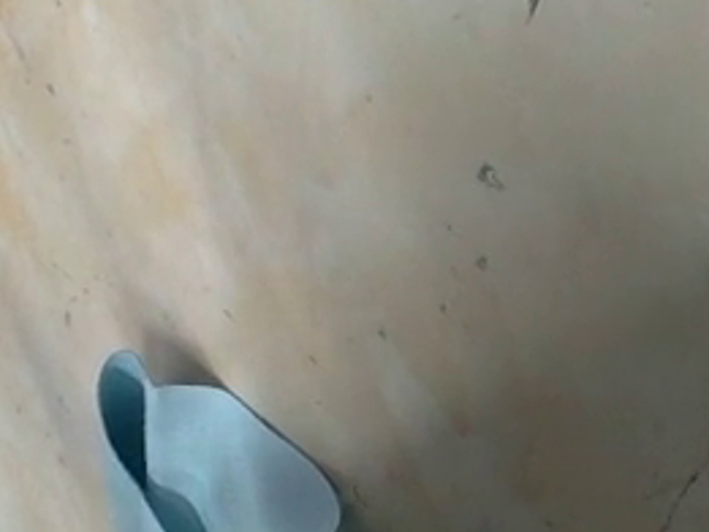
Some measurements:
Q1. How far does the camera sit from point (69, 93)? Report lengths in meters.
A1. 0.161 m

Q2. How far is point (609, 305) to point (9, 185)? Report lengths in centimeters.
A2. 13.4 cm

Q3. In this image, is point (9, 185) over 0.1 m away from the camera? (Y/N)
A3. Y

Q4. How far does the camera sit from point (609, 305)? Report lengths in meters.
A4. 0.093 m

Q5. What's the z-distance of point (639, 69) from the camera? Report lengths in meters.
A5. 0.084 m

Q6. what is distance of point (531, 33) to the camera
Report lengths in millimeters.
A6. 91 mm

